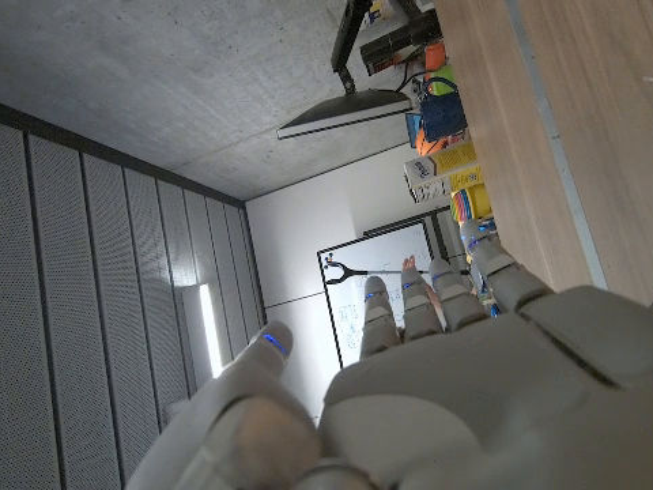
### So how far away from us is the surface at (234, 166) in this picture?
7.1 feet

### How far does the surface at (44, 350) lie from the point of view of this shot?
4.0 feet

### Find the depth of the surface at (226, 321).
7.1 feet

